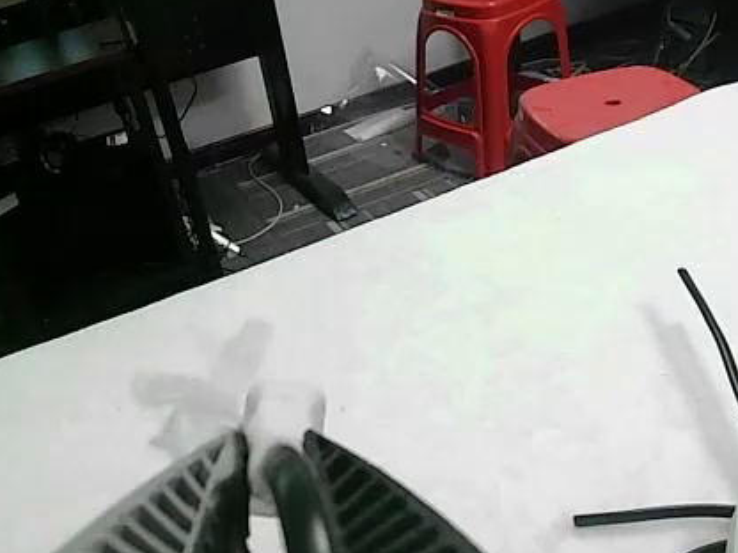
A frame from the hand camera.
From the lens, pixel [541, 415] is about 0.351 m away.
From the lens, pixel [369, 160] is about 1.839 m away.
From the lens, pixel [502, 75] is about 1.566 m away.
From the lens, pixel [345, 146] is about 1.907 m away.
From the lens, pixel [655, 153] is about 0.525 m away.
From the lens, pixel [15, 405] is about 0.402 m away.
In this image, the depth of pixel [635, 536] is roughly 0.298 m.
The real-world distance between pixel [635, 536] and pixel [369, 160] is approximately 1.586 m.
